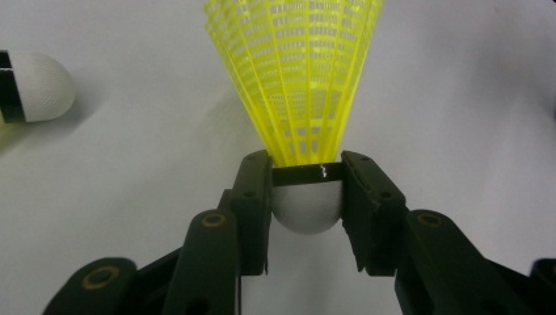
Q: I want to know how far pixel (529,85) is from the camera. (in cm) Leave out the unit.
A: 22.8
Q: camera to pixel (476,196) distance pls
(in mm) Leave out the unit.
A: 174
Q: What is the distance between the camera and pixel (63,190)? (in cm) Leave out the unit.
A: 11.2
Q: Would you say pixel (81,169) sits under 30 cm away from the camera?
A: Yes.
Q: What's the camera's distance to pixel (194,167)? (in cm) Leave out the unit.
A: 13.1
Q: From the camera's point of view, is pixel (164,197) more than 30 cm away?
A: No.
